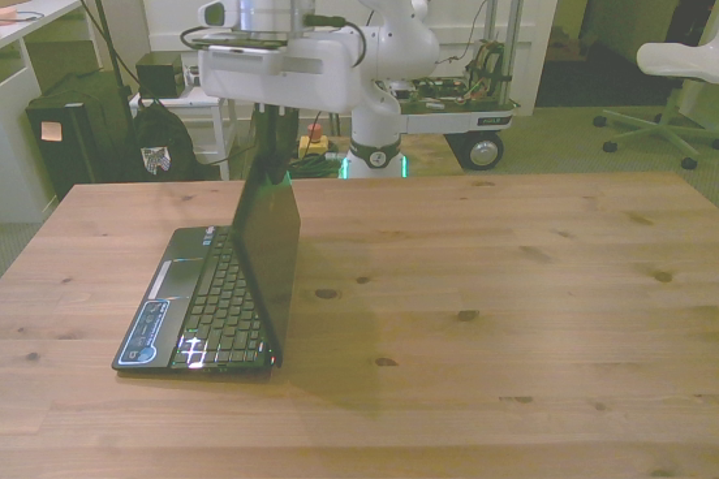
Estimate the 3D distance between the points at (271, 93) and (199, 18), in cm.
11.4
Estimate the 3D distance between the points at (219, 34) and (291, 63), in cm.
9.0
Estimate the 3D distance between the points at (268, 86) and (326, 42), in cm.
8.7
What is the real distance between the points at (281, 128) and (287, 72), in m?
0.066
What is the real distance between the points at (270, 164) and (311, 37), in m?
0.159
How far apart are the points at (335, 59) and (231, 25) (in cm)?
12.1
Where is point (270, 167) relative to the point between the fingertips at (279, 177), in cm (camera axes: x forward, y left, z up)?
-1.3, 1.0, 1.2
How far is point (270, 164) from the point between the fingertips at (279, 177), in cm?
2.3
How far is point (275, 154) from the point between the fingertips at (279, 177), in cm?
3.5
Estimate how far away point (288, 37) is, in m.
0.537
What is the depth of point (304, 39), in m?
0.528
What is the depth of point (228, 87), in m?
0.597
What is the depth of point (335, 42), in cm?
51.2
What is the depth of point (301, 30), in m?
0.528
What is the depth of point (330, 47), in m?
0.515
